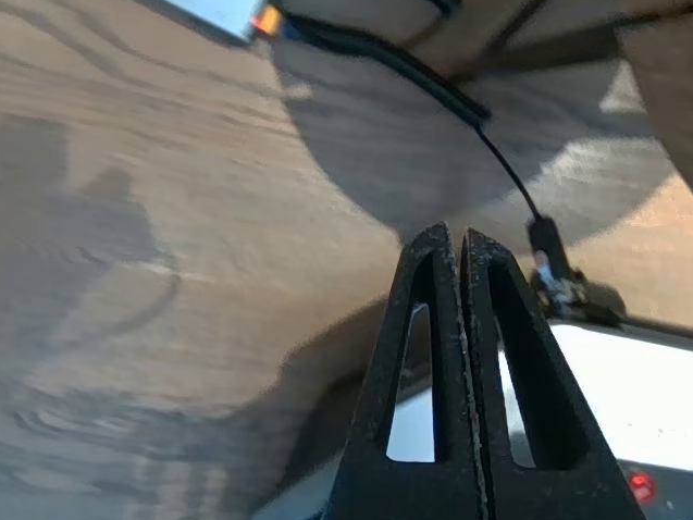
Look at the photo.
What's the camera's distance to point [415, 207] in centimetres? -> 76.9 centimeters
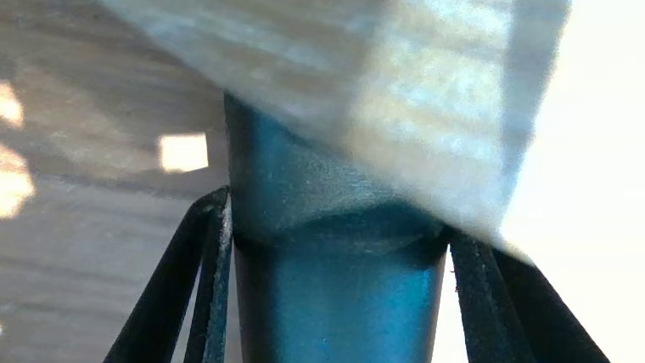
What's the camera's distance to point [42, 45] in centimetres? -> 12.5 centimeters
